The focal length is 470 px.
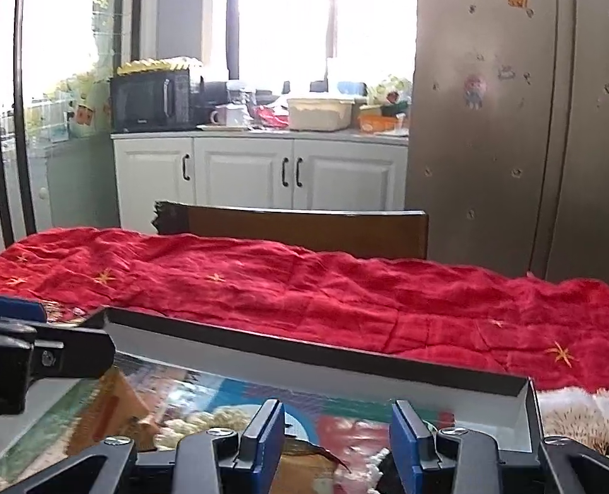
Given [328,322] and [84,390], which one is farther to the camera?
[328,322]

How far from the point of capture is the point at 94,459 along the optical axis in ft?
0.248

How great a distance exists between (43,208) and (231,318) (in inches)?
73.79

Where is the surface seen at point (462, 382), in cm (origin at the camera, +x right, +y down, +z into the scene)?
(9.9, 8.4, 27.4)

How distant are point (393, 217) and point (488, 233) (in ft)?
2.277

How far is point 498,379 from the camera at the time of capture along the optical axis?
26.6cm

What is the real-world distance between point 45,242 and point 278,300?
0.403 m

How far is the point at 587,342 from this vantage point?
358mm

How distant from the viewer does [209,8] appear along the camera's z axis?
2.100 metres

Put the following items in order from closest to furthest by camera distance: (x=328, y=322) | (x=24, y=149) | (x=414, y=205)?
(x=328, y=322) → (x=414, y=205) → (x=24, y=149)

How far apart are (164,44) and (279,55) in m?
0.626

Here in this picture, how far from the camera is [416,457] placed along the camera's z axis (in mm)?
93

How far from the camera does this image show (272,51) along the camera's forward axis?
2183 mm

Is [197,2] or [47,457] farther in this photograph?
[197,2]

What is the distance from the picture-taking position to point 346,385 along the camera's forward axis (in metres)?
0.295

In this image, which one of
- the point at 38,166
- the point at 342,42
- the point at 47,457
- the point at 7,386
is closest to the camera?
the point at 7,386

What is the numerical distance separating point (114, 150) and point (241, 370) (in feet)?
6.609

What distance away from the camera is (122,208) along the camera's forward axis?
214.1 cm

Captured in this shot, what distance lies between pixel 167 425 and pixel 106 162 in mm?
2218

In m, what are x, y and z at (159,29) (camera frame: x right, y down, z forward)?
(-0.769, -1.159, 2.212)

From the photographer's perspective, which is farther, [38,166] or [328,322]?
[38,166]

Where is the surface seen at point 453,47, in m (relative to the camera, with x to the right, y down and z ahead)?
(0.393, -0.556, 1.161)

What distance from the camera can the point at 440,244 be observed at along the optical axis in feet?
4.376
